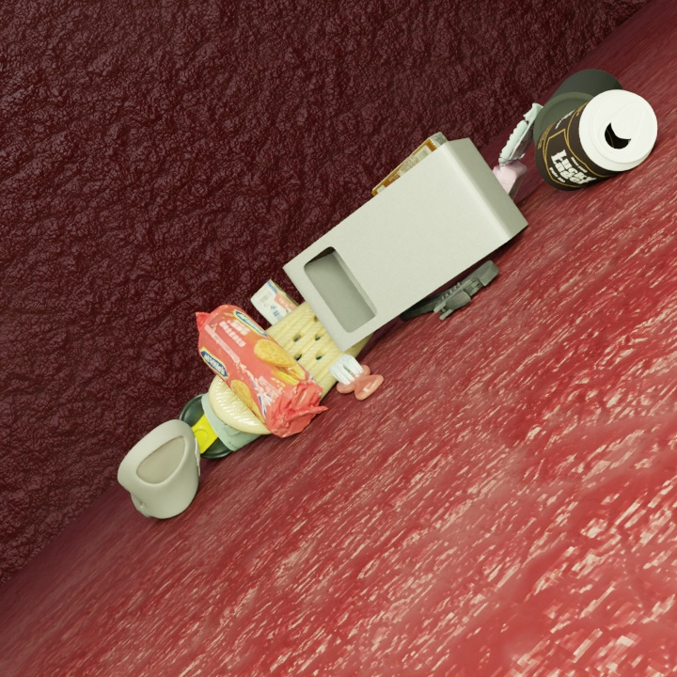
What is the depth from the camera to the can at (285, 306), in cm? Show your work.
Edge pixels: (252, 295), (305, 337)
Real size parallel to the image plane ≈ 9.3 cm
Size in the image = √((305 - 252)² + (337 - 295)²) = 68 px
Focal length ≈ 860 px
Depth = focal length × real size / size in the image = 860 × 9.3 / 68 = 117.6 cm
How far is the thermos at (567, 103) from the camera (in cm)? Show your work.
Edge pixels: (532, 136), (618, 81)
Real size parallel to the image plane ≈ 12.2 cm
Size in the image = √((618 - 532)² + (136 - 81)²) = 102 px
Depth = focal length × real size / size in the image = 860 × 12.2 / 102 = 102.9 cm
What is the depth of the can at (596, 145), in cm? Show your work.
Edge pixels: (538, 169), (654, 112)
Real size parallel to the image plane ≈ 12.2 cm
Size in the image = √((654 - 538)² + (169 - 112)²) = 129 px
Depth = focal length × real size / size in the image = 860 × 12.2 / 129 = 81.3 cm
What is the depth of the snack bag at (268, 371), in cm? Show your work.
Edge pixels: (196, 312), (309, 422)
Real size parallel to the image plane ≈ 17.2 cm
Size in the image = √((309 - 196)² + (422 - 312)²) = 158 px
Depth = focal length × real size / size in the image = 860 × 17.2 / 158 = 93.6 cm
